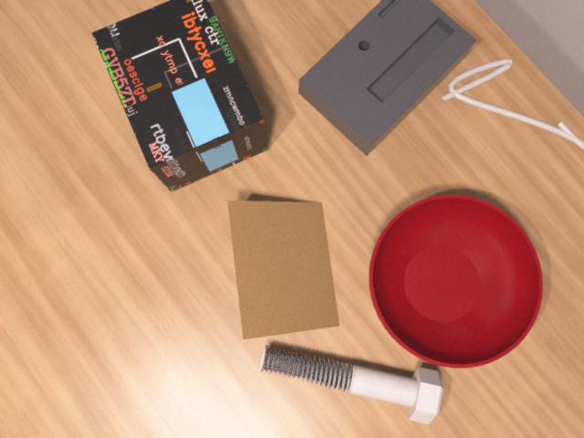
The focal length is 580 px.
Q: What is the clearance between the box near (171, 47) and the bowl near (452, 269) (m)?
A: 0.106
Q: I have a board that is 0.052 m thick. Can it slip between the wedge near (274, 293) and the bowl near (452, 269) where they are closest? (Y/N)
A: N
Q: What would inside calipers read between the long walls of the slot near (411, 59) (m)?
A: 0.016
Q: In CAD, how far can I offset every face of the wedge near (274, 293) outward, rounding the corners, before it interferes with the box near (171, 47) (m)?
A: 0.035
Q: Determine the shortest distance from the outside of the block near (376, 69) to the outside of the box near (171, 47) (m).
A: 0.040
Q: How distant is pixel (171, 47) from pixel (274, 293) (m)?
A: 0.179
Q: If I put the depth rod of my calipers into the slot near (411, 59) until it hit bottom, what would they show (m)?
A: 0.010
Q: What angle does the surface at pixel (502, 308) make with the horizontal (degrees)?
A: 43
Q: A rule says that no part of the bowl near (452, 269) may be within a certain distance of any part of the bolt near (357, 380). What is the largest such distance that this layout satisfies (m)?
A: 0.011
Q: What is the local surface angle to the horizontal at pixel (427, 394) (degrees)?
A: 0
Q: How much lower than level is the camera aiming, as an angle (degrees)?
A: 80
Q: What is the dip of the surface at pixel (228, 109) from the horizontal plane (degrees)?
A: 0
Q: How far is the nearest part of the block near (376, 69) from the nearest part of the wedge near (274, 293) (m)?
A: 0.050
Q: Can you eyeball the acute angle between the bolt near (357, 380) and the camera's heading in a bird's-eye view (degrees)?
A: 75
